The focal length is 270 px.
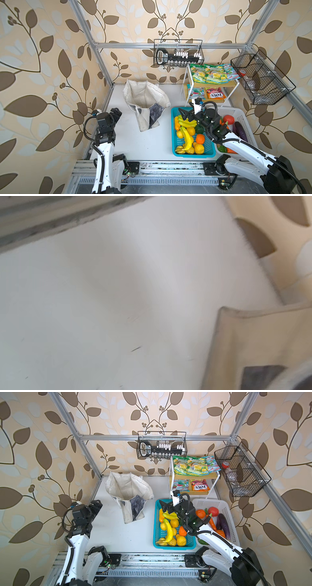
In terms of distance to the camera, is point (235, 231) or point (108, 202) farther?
point (235, 231)

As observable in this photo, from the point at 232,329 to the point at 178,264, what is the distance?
0.410 ft

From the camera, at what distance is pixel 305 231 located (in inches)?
19.34

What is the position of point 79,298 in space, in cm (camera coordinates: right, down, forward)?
(-7.8, 0.7, 29.9)

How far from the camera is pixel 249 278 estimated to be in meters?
0.49

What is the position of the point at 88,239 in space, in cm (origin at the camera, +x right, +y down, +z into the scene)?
(-7.5, -5.7, 32.9)

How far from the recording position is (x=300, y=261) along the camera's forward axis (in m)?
0.52

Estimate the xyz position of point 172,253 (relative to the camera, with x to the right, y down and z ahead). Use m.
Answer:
(0.027, -0.054, 0.400)

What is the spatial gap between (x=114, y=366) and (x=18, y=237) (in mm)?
155

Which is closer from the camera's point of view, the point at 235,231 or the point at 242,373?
the point at 242,373

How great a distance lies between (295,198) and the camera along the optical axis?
0.48 m

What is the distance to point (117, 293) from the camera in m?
0.33

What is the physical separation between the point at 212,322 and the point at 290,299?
27.2cm

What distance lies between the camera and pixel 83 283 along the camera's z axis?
307 millimetres

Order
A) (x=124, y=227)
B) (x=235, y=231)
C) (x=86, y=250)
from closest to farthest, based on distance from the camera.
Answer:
(x=86, y=250) < (x=124, y=227) < (x=235, y=231)

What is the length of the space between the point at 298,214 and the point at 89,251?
397 mm

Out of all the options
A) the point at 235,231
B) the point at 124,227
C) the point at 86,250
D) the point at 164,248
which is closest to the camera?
the point at 86,250

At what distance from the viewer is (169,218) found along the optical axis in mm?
421

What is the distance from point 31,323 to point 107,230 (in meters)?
0.14

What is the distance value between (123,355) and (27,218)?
0.17 m

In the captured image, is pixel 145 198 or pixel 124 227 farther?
pixel 145 198

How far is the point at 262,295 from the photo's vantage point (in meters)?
0.50

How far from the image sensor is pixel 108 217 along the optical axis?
1.167 ft
